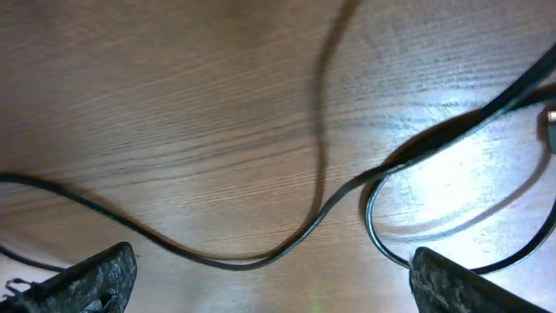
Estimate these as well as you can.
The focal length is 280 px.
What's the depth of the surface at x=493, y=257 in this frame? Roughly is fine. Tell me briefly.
Somewhere near 237 mm.
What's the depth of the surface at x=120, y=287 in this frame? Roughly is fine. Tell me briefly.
Somewhere near 85 mm.
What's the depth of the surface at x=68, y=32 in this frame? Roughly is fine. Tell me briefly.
Somewhere near 154 mm.
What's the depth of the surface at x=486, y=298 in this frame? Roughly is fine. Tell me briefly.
Somewhere near 63 mm.
